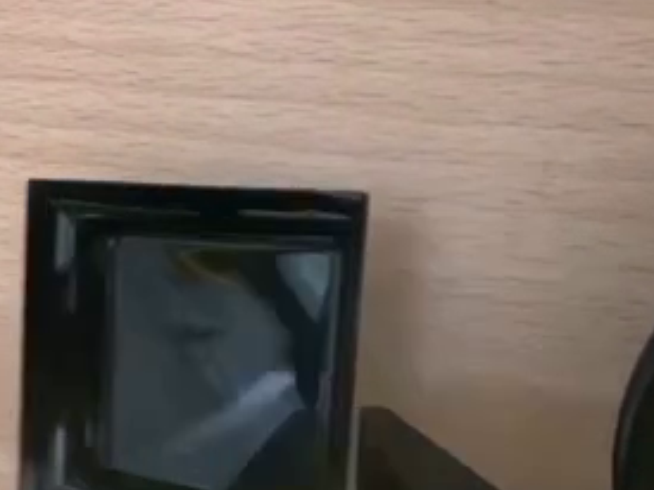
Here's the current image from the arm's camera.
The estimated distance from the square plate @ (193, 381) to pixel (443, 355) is 4 cm.
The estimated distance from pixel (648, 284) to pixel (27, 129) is 12 cm.
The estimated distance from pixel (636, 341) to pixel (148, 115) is 9 cm.
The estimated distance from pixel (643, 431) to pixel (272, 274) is 5 cm.
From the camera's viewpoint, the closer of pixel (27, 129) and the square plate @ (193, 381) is the square plate @ (193, 381).
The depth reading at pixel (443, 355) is 12 cm.
